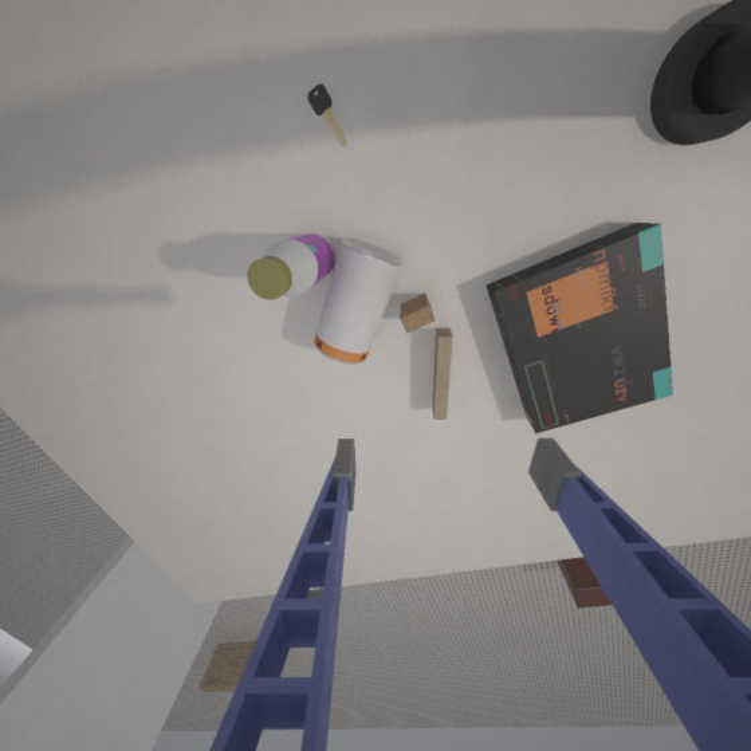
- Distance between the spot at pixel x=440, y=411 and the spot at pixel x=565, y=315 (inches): 7
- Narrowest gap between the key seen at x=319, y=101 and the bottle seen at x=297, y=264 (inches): 3
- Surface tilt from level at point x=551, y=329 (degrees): 0
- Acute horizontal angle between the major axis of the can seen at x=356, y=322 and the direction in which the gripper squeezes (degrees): 70
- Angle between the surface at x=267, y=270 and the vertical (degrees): 90
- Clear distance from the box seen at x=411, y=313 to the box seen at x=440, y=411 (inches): 1
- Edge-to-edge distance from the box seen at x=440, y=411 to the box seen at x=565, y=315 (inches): 2
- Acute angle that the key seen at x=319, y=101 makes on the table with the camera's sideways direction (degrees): 58
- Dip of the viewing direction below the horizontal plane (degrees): 62
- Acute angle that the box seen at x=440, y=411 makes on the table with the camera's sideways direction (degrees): 88
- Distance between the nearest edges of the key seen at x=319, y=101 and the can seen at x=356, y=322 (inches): 3
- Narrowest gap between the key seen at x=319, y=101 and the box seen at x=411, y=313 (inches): 7
